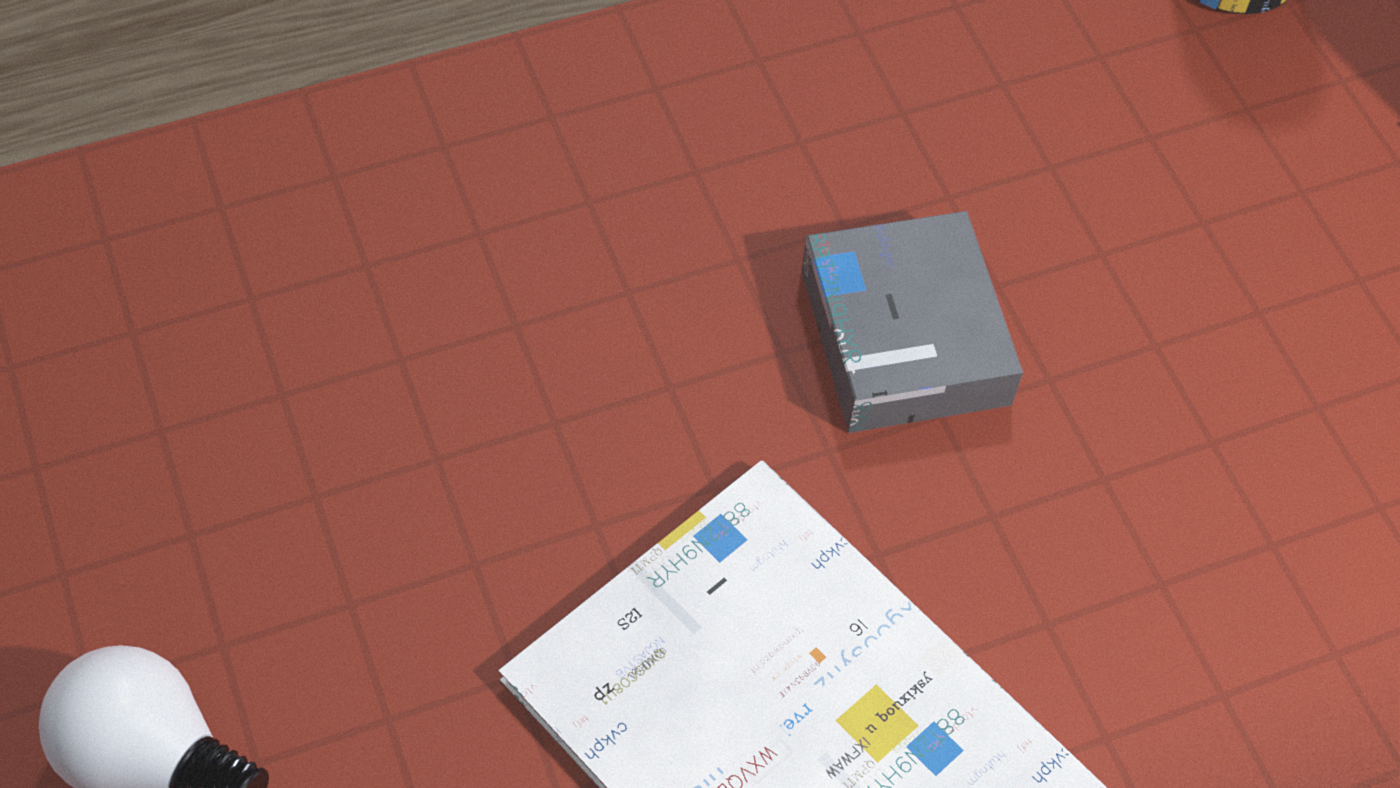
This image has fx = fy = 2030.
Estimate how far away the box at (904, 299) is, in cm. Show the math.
True size ≈ 8.7 cm
Opposite edges: (883, 224), (939, 417)
Apparent size = √((939 - 883)² + (417 - 224)²) = 201 px
Distance = focal length · true size / apparent size = 2030 · 8.7 / 201 = 87.9 cm
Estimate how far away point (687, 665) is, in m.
0.778
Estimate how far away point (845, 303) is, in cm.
84.6
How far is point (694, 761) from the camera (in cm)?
75.8
